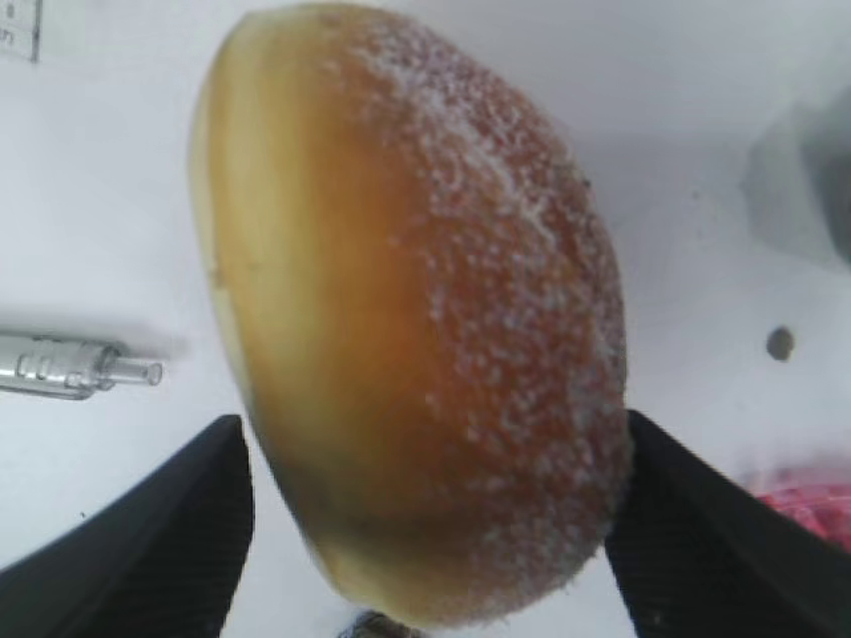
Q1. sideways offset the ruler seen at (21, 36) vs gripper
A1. Left 81 mm.

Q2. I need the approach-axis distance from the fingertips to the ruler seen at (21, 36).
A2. 48 mm.

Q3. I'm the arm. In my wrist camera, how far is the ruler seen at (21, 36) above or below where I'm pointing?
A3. Up 65 mm.

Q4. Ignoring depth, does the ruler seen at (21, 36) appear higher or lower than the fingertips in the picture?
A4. Higher.

